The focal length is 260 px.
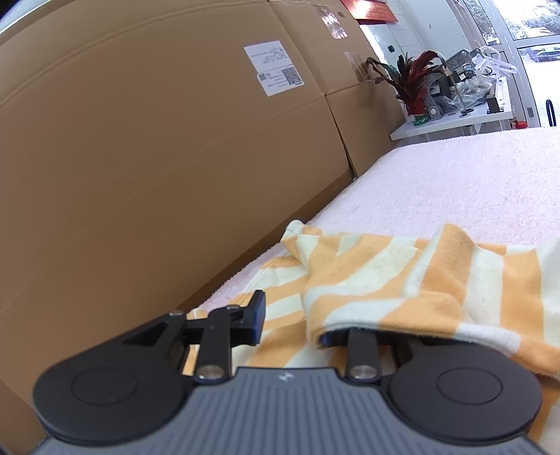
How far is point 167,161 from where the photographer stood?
26.8cm

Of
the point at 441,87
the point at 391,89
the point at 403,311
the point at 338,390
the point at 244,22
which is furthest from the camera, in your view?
the point at 391,89

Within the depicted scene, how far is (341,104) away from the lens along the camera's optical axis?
1.399ft

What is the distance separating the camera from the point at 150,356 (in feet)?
0.20

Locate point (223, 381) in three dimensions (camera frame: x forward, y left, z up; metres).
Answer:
(0.057, 0.016, -0.037)

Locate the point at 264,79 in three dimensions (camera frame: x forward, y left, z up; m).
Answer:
(0.330, 0.033, 0.221)

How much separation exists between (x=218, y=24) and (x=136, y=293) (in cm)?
37.9

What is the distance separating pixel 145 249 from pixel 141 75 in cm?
21.0

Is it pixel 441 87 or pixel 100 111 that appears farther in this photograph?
pixel 441 87

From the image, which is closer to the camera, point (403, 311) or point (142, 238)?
point (403, 311)

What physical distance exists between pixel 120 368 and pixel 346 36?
0.65 metres

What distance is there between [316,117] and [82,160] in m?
0.34

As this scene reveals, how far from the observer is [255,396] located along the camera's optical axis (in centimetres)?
5.0

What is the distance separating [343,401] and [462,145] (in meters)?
0.40

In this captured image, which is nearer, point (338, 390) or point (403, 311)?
point (338, 390)

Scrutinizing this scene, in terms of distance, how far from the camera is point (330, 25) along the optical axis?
423 millimetres

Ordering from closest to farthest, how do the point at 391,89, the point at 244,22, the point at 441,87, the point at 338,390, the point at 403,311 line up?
the point at 338,390 → the point at 403,311 → the point at 244,22 → the point at 441,87 → the point at 391,89

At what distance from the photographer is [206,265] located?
1.008 ft

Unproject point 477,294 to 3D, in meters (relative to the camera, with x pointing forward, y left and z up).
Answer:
(0.104, -0.096, -0.031)

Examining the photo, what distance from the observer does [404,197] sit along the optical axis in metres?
0.27

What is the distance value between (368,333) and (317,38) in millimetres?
512

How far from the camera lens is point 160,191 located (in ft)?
0.88

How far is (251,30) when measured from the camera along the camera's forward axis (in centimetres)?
31.0
